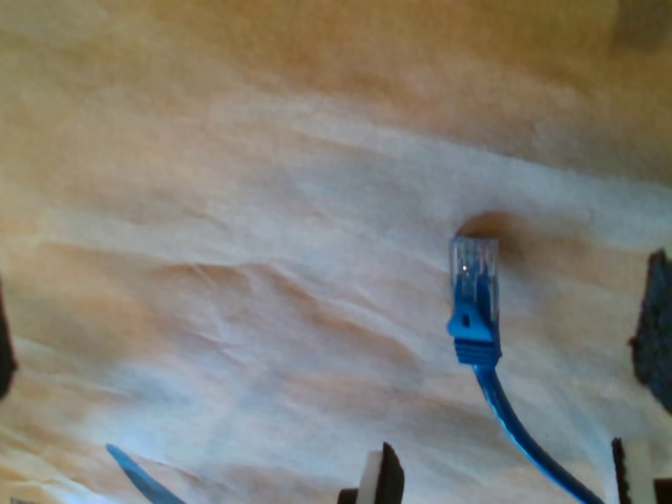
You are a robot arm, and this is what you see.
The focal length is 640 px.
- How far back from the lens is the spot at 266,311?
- 236 millimetres from the camera.
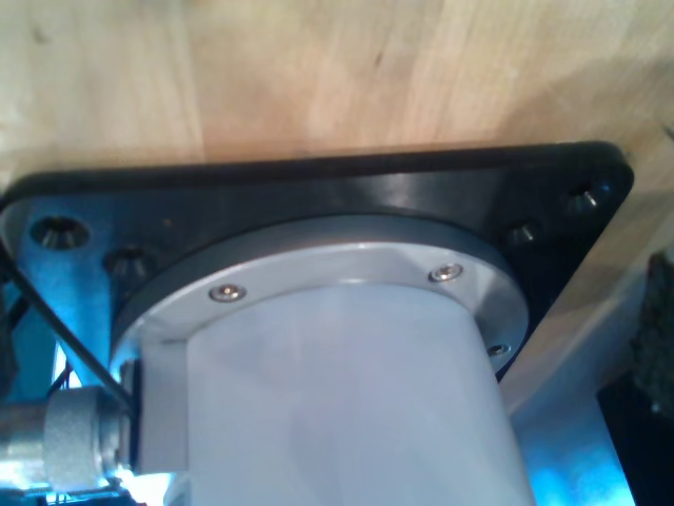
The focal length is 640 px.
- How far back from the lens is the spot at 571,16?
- 115 millimetres from the camera.
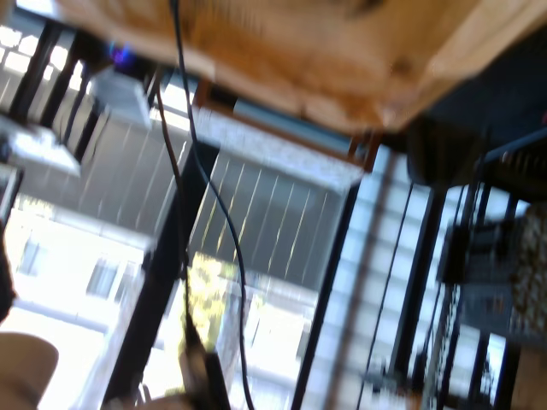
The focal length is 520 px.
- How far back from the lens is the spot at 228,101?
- 2435 millimetres from the camera.
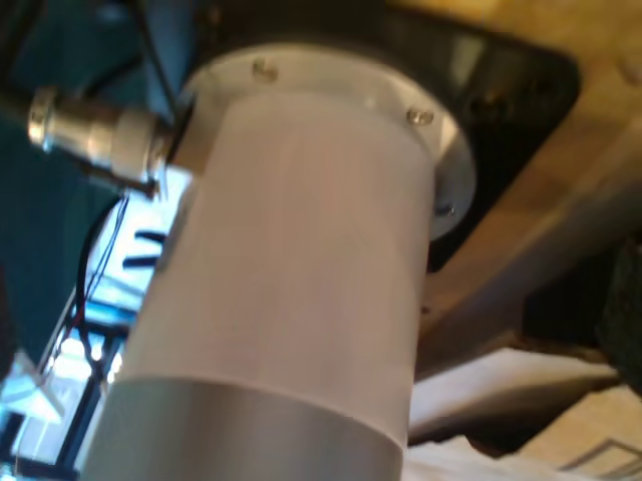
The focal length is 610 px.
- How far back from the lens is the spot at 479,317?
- 338 millimetres from the camera.
